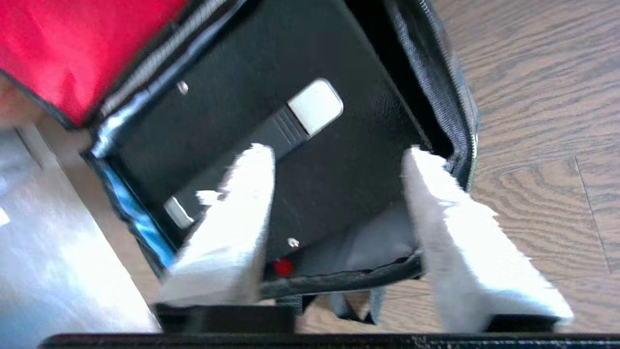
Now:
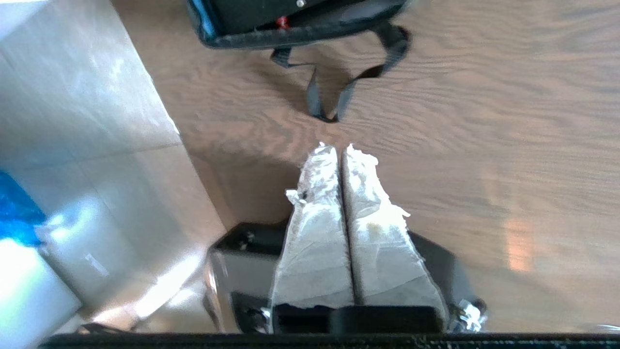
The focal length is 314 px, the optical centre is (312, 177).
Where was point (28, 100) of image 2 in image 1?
out of view
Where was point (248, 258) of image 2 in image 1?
out of view
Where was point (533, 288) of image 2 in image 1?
out of view
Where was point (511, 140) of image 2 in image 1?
out of view
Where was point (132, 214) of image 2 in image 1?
out of view
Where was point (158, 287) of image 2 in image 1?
out of view
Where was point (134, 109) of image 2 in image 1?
[112, 304]
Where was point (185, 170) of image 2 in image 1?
out of view
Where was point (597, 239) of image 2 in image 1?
out of view
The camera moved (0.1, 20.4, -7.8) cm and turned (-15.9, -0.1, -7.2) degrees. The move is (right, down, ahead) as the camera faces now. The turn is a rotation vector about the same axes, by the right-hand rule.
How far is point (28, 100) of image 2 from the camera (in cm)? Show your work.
Same point in image 1: out of view, so can't triangulate
Depth by eye ≈ 104.2 cm
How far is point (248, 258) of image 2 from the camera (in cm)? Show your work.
Same point in image 1: out of view, so can't triangulate
Depth by eye ≈ 47.5 cm
